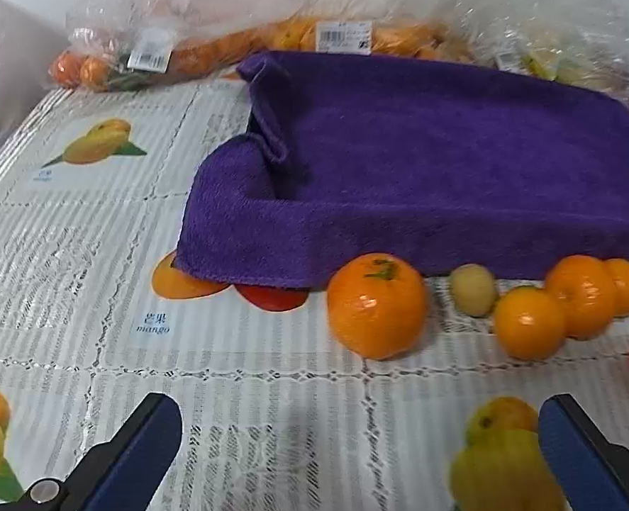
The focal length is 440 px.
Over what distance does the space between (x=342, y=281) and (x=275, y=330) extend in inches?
1.69

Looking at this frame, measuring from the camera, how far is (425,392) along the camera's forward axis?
0.574ft

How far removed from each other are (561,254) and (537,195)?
2.89 inches

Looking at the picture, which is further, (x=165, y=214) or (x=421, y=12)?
(x=421, y=12)

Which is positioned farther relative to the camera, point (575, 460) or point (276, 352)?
point (276, 352)

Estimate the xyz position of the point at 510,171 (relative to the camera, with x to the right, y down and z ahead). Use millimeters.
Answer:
(139, -61, 286)

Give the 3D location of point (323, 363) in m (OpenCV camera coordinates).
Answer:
(0.004, 0.047, 0.185)

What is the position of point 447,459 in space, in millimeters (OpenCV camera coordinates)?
(51, 81, 153)

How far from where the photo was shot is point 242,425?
0.537 ft

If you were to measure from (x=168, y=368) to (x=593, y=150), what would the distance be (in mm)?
370

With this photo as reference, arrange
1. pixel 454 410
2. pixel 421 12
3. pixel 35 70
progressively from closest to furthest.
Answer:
pixel 454 410 → pixel 421 12 → pixel 35 70

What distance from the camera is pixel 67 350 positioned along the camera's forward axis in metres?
0.18

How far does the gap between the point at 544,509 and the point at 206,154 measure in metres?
0.28

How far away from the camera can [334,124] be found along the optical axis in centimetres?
31.5

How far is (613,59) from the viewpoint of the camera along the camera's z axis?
312 mm

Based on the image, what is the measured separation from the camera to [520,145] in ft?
1.03

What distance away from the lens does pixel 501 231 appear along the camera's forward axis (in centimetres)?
20.2

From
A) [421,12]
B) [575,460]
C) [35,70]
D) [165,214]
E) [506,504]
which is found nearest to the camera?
[575,460]

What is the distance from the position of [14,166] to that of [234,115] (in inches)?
7.52

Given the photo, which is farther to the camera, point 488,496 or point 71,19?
point 71,19

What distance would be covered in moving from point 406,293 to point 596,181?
0.757 feet

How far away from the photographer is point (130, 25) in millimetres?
330

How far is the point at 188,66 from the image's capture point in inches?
14.30
